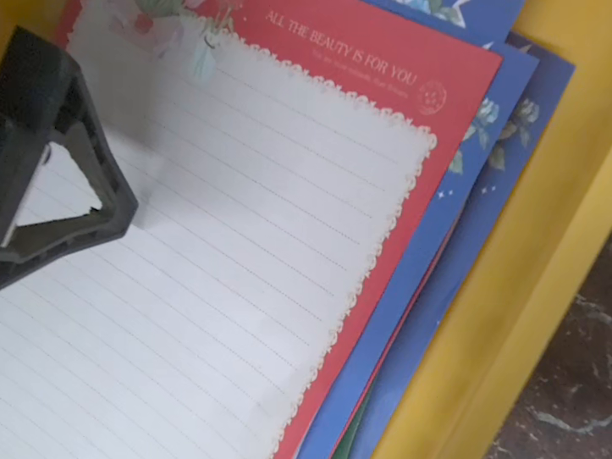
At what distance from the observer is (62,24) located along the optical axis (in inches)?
10.16

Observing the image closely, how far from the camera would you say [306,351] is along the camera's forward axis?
193 mm

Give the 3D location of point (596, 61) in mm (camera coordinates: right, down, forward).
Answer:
(92, -48, 182)

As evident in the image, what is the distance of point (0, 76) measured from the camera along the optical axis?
0.160 m

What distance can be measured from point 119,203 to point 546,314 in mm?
152

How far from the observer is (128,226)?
0.729 feet

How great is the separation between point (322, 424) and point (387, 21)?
5.00 inches

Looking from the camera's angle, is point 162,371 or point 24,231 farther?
point 162,371

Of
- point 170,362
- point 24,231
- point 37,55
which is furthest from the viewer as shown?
point 170,362

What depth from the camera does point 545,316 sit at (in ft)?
0.377

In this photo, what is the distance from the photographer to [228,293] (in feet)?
0.690

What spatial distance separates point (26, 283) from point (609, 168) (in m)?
0.226

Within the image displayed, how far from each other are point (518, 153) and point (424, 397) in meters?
0.080

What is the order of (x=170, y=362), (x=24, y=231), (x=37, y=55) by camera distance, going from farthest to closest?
(x=170, y=362), (x=24, y=231), (x=37, y=55)

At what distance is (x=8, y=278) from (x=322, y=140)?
0.104 meters

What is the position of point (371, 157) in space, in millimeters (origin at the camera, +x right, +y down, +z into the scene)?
(22, -21, 193)

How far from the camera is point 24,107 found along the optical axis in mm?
156

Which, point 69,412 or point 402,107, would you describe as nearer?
point 402,107

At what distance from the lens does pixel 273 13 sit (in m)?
0.219

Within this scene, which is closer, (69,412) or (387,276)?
(387,276)

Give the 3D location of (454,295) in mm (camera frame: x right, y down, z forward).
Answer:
(49, 21, 182)

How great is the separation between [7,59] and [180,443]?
0.419 feet

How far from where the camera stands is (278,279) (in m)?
0.202
